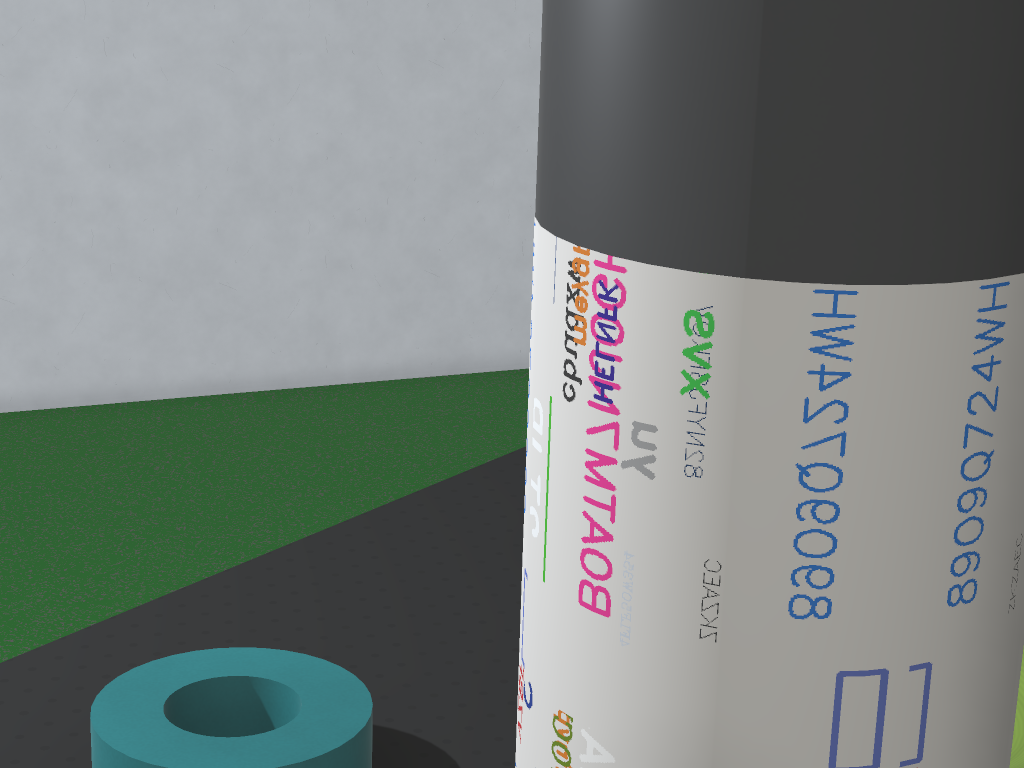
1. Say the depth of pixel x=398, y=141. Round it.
10 ft
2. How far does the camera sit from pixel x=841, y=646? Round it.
1 ft
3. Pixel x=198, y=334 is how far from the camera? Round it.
10 ft
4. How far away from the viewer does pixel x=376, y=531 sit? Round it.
2 ft
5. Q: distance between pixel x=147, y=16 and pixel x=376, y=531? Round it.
8 ft
